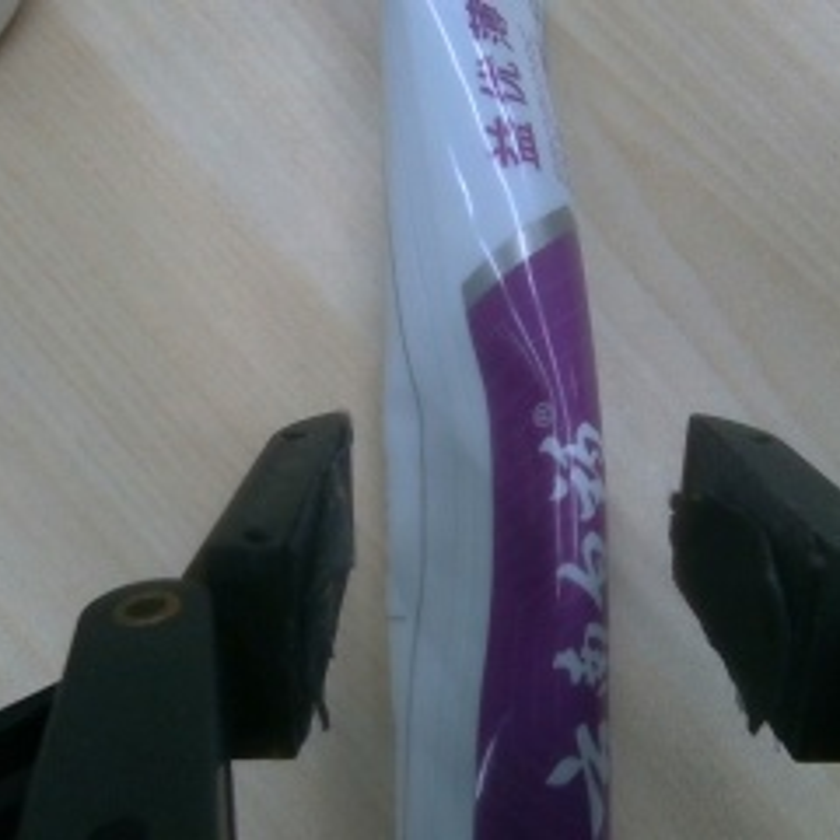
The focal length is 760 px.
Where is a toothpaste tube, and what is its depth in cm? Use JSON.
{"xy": [495, 516], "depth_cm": 10.4}
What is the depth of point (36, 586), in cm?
12.9
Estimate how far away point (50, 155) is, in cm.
14.0
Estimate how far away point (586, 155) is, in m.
0.143
